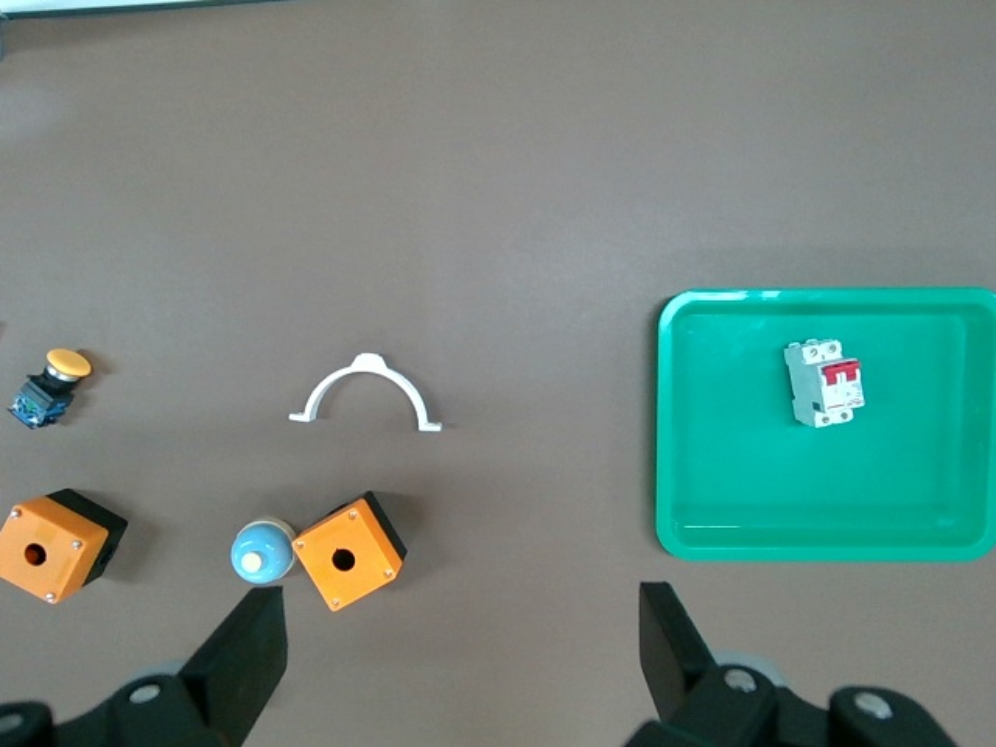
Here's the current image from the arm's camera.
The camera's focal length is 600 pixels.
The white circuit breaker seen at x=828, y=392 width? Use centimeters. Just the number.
5.9
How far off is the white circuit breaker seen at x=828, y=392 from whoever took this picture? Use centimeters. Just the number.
53.4
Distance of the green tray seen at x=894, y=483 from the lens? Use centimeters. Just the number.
60.0
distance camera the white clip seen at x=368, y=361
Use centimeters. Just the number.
59.7
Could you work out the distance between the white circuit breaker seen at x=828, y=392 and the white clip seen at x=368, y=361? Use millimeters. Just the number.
429
